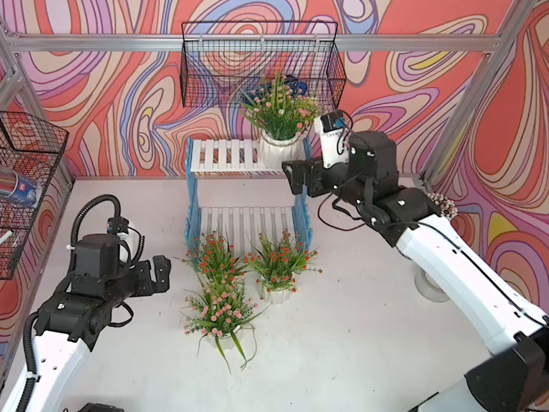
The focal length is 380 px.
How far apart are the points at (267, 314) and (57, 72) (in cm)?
82.2
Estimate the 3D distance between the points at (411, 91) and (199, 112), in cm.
59.3
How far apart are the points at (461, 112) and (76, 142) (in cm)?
113.3
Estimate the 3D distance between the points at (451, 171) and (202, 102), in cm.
78.1
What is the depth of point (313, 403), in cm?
80.6
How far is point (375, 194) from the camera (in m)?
0.566
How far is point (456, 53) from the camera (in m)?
0.955
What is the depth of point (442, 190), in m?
1.198
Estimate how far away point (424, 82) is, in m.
1.021
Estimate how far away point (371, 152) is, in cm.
54.3
